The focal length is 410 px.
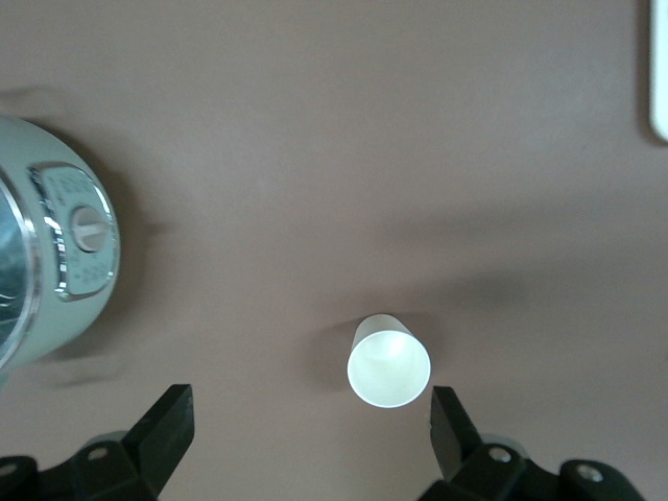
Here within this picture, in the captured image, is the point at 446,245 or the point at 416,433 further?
the point at 416,433

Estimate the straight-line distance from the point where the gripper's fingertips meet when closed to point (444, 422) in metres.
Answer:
0.057

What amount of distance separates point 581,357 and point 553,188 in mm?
197

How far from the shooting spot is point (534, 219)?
0.435 meters

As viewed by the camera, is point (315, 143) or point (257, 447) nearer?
point (315, 143)

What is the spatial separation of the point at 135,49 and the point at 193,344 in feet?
1.042

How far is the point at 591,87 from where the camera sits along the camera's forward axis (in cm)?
41.4

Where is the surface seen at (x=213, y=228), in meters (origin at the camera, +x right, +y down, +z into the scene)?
(-0.134, -0.029, 0.436)

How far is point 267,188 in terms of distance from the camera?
1.409ft

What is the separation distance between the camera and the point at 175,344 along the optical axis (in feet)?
1.498

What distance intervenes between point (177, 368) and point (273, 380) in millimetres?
111

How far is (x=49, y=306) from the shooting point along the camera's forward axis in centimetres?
32.8

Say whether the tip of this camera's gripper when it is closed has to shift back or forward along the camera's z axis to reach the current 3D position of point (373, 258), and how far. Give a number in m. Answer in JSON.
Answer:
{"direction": "forward", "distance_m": 0.277}

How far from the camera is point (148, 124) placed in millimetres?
419

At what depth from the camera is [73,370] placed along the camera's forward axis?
0.461m

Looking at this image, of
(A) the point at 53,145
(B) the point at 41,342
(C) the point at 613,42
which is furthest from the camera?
(C) the point at 613,42

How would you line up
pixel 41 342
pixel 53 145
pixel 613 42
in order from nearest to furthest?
pixel 41 342 → pixel 53 145 → pixel 613 42

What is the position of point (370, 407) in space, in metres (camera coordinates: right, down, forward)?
(0.038, 0.177, 0.469)

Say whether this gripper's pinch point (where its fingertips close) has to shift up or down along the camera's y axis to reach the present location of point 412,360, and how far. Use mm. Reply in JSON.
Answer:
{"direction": "down", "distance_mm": 39}

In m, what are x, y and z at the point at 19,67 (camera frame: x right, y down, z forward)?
(-0.324, -0.191, 0.410)

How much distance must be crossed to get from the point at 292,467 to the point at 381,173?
357 millimetres

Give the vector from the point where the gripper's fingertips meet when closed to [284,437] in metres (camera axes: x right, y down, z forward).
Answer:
(-0.052, 0.153, 0.310)

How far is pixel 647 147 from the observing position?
0.423 m

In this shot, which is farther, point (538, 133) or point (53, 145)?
point (538, 133)

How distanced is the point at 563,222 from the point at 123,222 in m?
0.476

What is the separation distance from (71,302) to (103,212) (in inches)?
3.39

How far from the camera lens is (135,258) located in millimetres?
441
